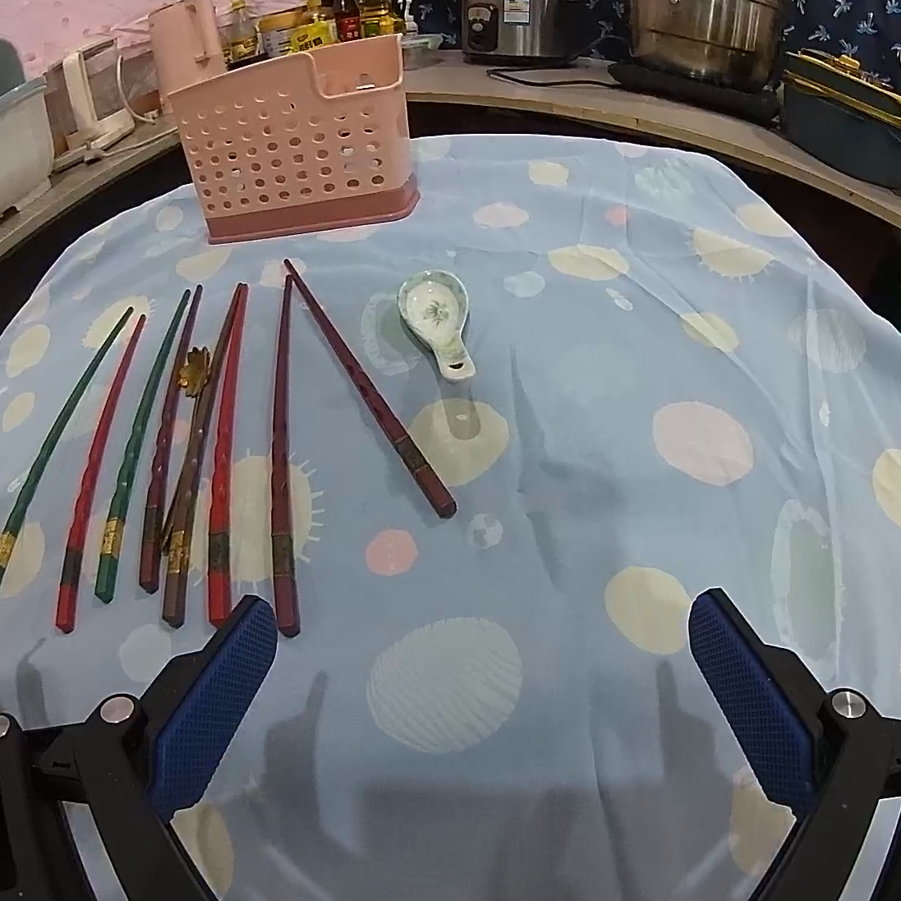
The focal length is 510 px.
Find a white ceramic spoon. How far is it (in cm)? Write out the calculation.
Position in the image: (437, 316)
Edges: (407, 329), (466, 323)
Size in pixels = √((466 − 407)² + (329 − 323)²) = 59 px
Real size ≈ 3.1 cm
Depth = focal length × real size ÷ size in pixels = 510 × 3.1 ÷ 59 = 26.8 cm
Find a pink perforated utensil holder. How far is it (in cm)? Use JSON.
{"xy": [292, 136], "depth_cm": 29.9}
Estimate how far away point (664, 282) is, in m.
0.283
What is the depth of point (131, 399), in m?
0.243
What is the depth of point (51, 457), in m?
0.217
